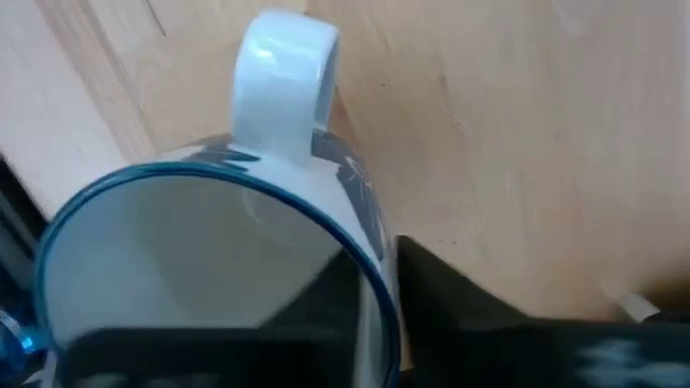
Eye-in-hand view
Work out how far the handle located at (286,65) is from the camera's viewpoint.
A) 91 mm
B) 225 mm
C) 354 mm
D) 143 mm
A
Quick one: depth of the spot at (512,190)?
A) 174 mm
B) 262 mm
A
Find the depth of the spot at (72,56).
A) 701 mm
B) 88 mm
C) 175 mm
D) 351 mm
C
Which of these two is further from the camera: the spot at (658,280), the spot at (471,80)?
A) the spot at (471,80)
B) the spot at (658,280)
B
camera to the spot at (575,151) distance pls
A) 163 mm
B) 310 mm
A
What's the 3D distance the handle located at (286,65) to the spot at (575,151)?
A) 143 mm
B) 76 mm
A
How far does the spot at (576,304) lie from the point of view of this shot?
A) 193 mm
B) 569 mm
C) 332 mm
A
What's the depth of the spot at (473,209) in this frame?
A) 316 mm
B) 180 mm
B
